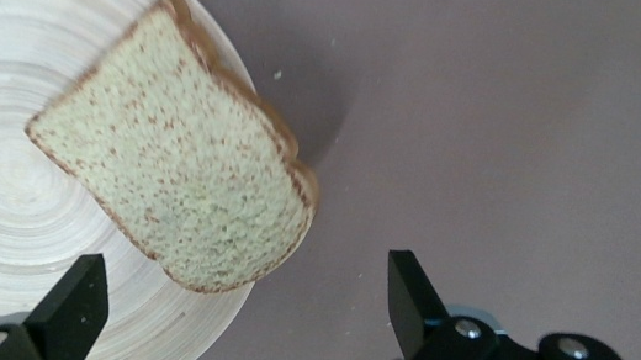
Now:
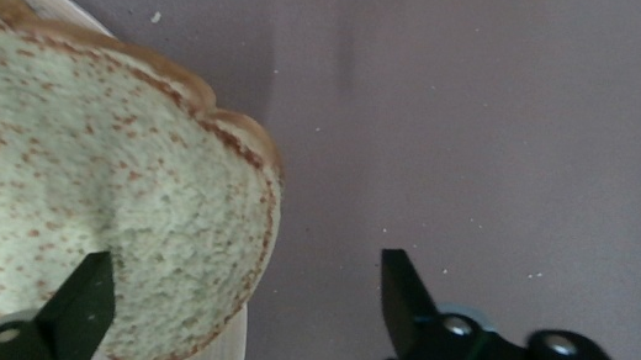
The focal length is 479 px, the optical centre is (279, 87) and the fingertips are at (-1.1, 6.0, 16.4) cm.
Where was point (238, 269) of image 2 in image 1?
[266, 257]
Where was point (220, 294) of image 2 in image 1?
[248, 265]
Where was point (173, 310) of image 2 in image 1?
[216, 261]
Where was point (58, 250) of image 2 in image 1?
[169, 197]
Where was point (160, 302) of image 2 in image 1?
[211, 254]
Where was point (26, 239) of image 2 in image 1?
[154, 182]
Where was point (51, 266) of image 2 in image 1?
[160, 203]
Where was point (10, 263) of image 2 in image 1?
[138, 190]
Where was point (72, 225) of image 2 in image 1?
[184, 186]
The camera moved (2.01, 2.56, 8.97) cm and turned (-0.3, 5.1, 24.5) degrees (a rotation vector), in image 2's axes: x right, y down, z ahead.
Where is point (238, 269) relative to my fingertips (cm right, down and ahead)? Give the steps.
Same point in image 1: (266, 257)
Lens distortion: small
Corrected for the turn = (266, 257) rotated by (0.3, -5.1, -24.5) degrees = (296, 253)
Parallax in x = 296 - 238 = 58 px
Pixels from centre = 296 - 279 = 17 px
Depth = (focal length * move right - pixels from centre * move ahead) / parallax = (479 * 2.01 - 17 * 8.97) / 58 = (962.79 - 152.49) / 58 = 810.3 / 58 = 14.0 cm
Right of the camera = (x - centre x) * depth / focal length = (238 - 279) * 14.0 / 479 = -1.2 cm
Down from the camera = (y - centre y) * depth / focal length = (269 - 87) * 14.0 / 479 = 5.3 cm
Offset = (right, down, depth) - fingertips = (-1.2, 5.3, 14.0) - (-1.1, 6.0, 16.4) = (-0.1, -0.7, -2.4) cm
Would closing now pinch that exact spot? yes
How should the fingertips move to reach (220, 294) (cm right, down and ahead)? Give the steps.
Same point in image 1: (248, 265)
Lens distortion: small
Corrected for the turn = (248, 265) rotated by (0.3, -5.1, -24.5) degrees = (283, 268)
Parallax in x = 283 - 220 = 63 px
Pixels from centre = 283 - 279 = 4 px
Depth = (focal length * move right - pixels from centre * move ahead) / parallax = (479 * 2.01 - 4 * 8.97) / 63 = (962.79 - 35.88) / 63 = 926.91 / 63 = 14.7 cm
Right of the camera = (x - centre x) * depth / focal length = (220 - 279) * 14.7 / 479 = -1.8 cm
Down from the camera = (y - centre y) * depth / focal length = (294 - 87) * 14.7 / 479 = 6.4 cm
Offset = (right, down, depth) - fingertips = (-1.8, 6.4, 14.7) - (-1.1, 6.0, 16.4) = (-0.7, 0.4, -1.7) cm
Would closing now pinch that exact spot? yes
